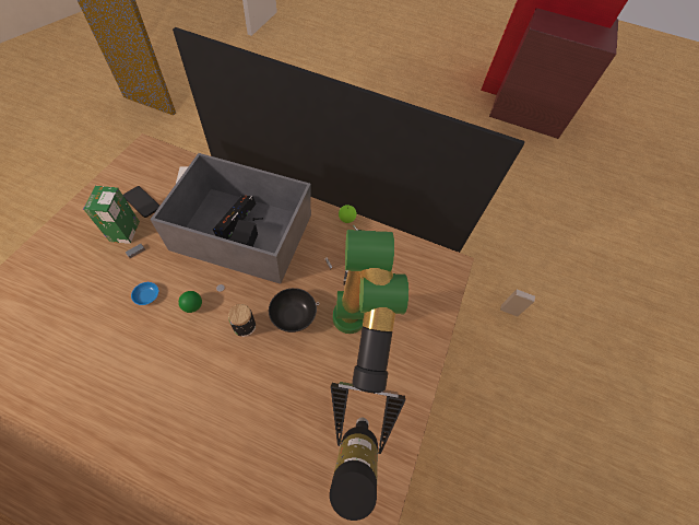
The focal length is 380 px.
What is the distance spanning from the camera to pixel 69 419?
3.302 feet

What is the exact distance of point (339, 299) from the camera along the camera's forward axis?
1.093 metres

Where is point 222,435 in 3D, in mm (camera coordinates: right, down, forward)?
(-336, 457, 1014)

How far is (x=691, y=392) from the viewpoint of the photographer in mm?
2041

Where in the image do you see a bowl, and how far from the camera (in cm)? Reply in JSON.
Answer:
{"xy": [144, 293], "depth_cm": 120.0}

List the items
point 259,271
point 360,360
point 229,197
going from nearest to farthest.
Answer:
point 360,360, point 259,271, point 229,197

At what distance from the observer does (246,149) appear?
76.11 inches

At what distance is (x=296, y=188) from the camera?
1296 millimetres

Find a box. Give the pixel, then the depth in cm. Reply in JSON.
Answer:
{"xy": [245, 233], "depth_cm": 126.7}

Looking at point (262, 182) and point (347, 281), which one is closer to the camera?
point (347, 281)

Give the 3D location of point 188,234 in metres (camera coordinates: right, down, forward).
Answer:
(-0.484, -0.084, 1.155)

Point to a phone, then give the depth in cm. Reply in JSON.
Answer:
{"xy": [141, 201], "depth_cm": 137.6}

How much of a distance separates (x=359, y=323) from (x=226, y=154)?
1.331 meters

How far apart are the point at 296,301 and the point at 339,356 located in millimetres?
219

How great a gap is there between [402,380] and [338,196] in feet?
3.555

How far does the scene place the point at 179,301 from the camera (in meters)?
1.141

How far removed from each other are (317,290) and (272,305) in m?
0.158

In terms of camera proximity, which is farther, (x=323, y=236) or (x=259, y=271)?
(x=323, y=236)

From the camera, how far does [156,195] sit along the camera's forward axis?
140.7 cm

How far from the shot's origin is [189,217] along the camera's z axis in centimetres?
134.4
